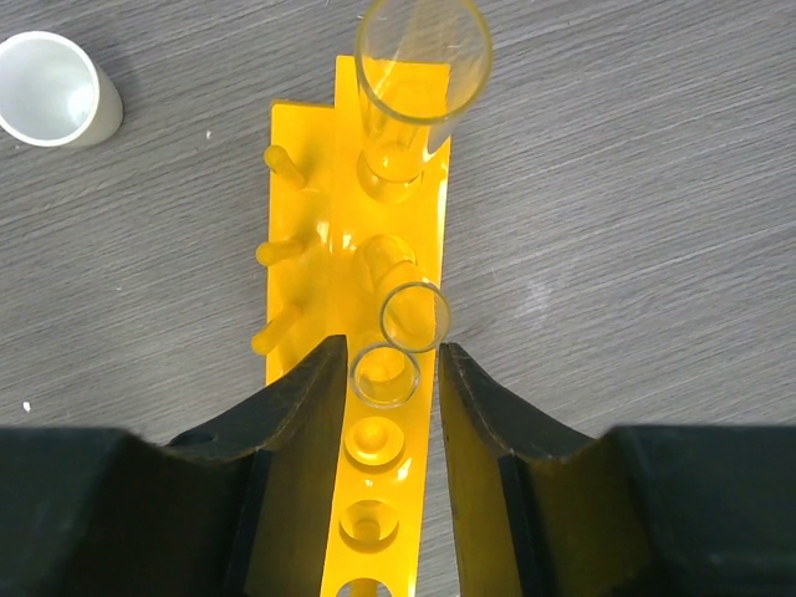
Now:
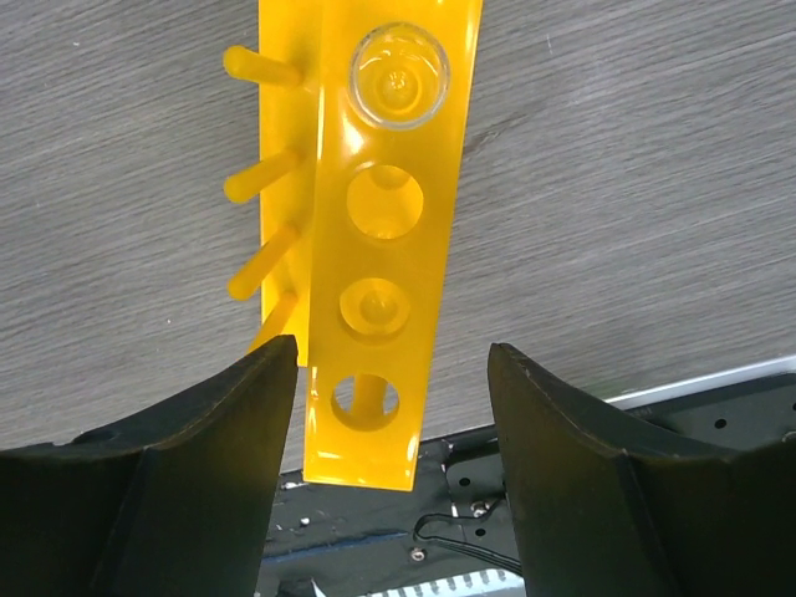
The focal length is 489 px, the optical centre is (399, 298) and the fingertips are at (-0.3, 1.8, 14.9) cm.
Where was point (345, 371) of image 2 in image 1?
[345, 577]
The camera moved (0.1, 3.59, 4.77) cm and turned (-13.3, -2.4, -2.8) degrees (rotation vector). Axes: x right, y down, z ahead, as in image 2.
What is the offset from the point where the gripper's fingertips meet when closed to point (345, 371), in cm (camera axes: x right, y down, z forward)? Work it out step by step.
Same point in image 1: (345, 577)
Lens distortion: small
Without the rotation = (345, 577) rotated by (13.3, 2.4, 2.8) degrees = (360, 439)
Shift in y = 439 - 371 = 68 px
Pixels from centre = 439 - 298 = 141 px
Depth = (focal length · move down - pixels from centre · move ahead) / shift = (489 · 3.59 - 141 · 4.77) / 68 = (1755.51 - 672.57) / 68 = 1082.94 / 68 = 15.9 cm
Right of the camera = (x - centre x) · depth / focal length = (345 - 399) · 15.9 / 489 = -1.8 cm
Down from the camera = (y - centre y) · depth / focal length = (371 - 298) · 15.9 / 489 = 2.4 cm
Offset = (right, down, depth) - fingertips = (-1.8, 2.4, 15.9) - (-0.3, 1.8, 14.9) = (-1.5, 0.6, 1.0) cm
Between the fingers? maybe
